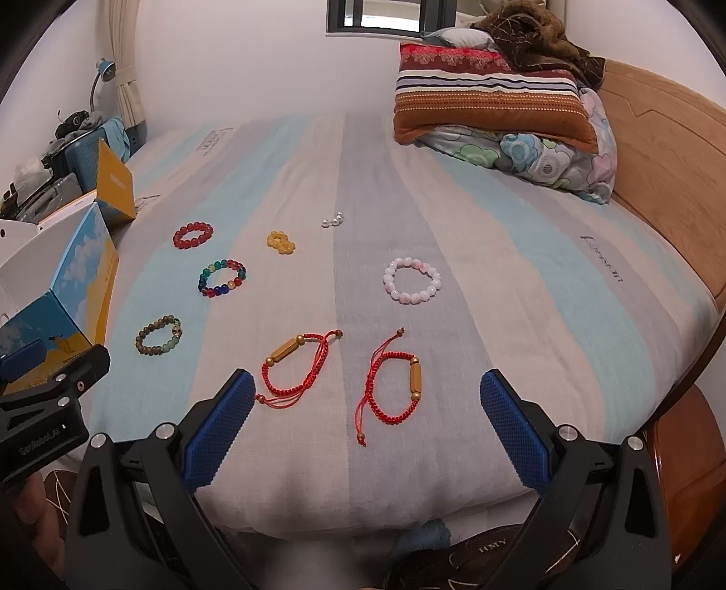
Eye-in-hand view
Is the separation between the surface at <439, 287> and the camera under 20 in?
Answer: Yes.
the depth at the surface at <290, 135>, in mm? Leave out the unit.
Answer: 856
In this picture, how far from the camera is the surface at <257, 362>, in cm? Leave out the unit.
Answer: 24.5
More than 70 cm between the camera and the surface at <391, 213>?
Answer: No.
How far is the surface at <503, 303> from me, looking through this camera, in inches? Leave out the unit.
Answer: 12.6
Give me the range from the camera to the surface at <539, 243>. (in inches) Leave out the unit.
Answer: 16.8
